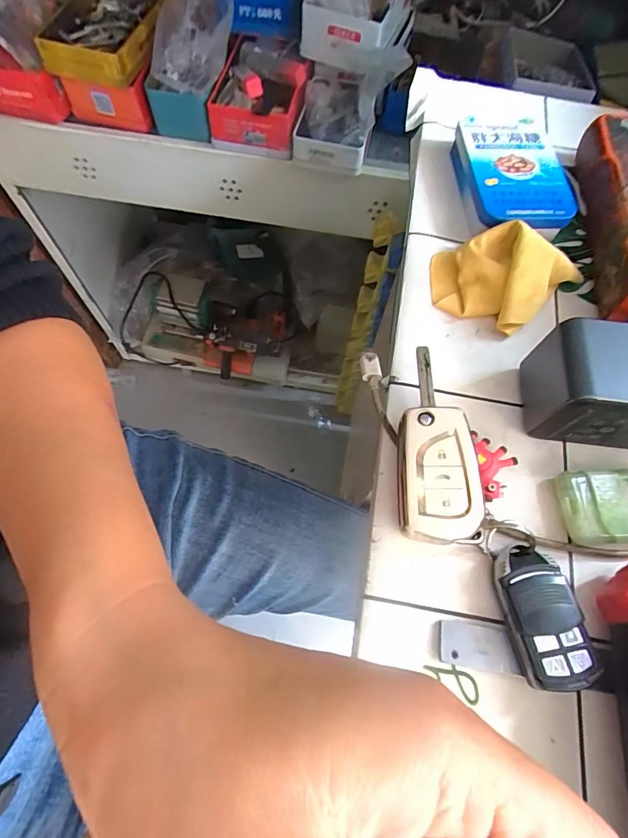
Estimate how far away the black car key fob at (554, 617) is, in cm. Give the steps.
Opposite edges: (517, 544), (569, 692)
Real size ≈ 7.1 cm
Size in the image = √((569 − 517)² + (692 − 544)²) = 157 px
Focal length ≈ 430 px
Depth = focal length × real size ÷ size in the image = 430 × 7.1 ÷ 157 = 19.4 cm
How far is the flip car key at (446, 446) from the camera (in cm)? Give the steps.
Opposite edges: (427, 348), (435, 543)
Real size ≈ 10.0 cm
Size in the image = √((435 − 427)² + (543 − 348)²) = 195 px
Depth = focal length × real size ÷ size in the image = 430 × 10.0 ÷ 195 = 22.1 cm
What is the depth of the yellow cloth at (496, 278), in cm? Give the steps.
Opposite edges: (443, 312), (540, 235)
Real size ≈ 7.8 cm
Size in the image = √((540 − 443)² + (312 − 235)²) = 124 px
Depth = focal length × real size ÷ size in the image = 430 × 7.8 ÷ 124 = 27.0 cm
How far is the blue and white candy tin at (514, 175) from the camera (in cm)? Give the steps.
Opposite edges: (455, 176), (569, 176)
Real size ≈ 8.0 cm
Size in the image = 569 − 455 = 114 px
Depth = focal length × real size ÷ size in the image = 430 × 8.0 ÷ 114 = 30.2 cm
